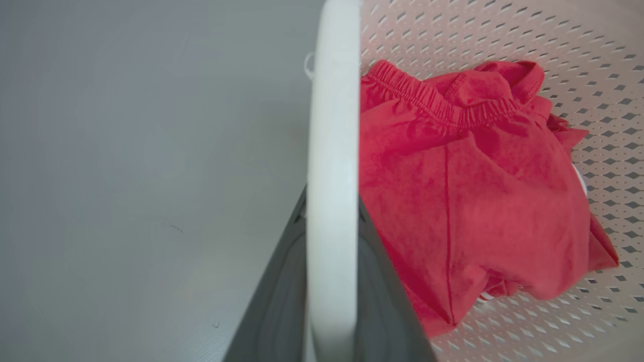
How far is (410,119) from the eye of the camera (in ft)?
0.496

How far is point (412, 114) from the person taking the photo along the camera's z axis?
0.150m

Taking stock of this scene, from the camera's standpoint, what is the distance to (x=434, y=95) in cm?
14.9

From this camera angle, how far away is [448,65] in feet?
0.582

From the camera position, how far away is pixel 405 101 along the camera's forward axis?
0.490ft

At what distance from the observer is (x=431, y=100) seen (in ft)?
0.489

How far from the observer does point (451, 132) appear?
15.6 centimetres
